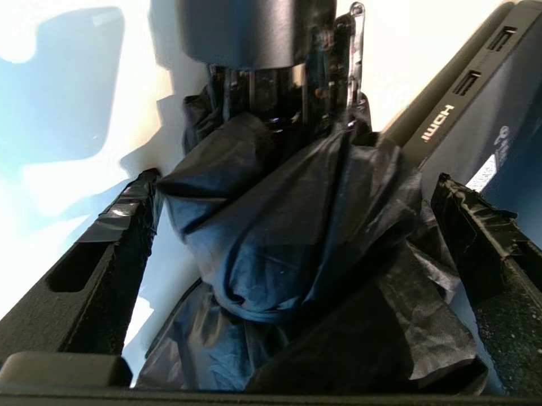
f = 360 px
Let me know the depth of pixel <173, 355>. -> 6.4 in
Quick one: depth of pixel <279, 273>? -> 4.3 in
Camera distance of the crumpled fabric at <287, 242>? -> 4.1 in
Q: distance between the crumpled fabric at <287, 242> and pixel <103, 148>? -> 2.5 in
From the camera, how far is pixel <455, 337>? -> 4.9 in
